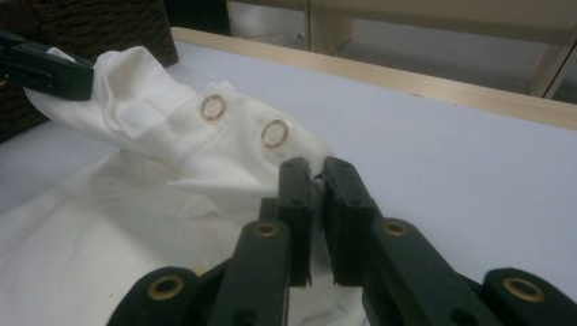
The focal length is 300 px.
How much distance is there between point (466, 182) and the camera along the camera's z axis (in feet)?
0.77

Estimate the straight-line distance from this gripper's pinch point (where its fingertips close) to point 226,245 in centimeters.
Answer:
11.1

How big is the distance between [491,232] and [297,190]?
18.0cm

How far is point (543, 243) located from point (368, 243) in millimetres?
189

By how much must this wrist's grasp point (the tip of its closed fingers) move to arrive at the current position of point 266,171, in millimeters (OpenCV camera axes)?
(-18, -5, 17)

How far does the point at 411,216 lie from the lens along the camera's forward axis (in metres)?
0.21

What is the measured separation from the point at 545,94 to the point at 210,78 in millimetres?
1555

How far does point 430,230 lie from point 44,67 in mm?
269

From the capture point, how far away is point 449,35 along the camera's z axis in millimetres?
2173

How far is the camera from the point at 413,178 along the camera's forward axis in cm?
24.1

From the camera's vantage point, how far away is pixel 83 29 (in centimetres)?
33.2

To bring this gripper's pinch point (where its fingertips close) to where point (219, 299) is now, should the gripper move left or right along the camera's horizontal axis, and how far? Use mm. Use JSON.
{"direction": "left", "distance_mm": 21}

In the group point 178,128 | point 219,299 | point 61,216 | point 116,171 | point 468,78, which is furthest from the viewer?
point 468,78

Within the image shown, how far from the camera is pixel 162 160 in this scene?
6.87 inches

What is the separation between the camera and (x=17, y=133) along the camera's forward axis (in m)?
0.32

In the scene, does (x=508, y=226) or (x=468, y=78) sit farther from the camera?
(x=468, y=78)

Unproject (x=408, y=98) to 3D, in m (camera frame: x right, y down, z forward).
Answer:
(0.136, -0.074, 0.331)

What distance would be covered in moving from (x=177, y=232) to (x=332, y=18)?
6.461 feet

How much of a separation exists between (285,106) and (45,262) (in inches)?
9.83

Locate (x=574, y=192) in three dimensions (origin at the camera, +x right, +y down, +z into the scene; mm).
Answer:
(215, 21, 220)

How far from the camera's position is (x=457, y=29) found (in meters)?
1.38

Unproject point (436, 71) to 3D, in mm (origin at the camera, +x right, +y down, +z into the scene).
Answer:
(898, -565, 1775)

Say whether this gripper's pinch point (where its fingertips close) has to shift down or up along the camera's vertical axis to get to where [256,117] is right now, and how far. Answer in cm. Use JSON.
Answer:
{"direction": "up", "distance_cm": 3.1}

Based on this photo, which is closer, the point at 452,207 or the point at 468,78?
the point at 452,207

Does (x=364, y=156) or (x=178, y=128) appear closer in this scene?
(x=178, y=128)

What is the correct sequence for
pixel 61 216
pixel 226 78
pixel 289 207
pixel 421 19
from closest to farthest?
pixel 289 207 → pixel 61 216 → pixel 226 78 → pixel 421 19

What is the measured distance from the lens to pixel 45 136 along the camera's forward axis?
0.32m
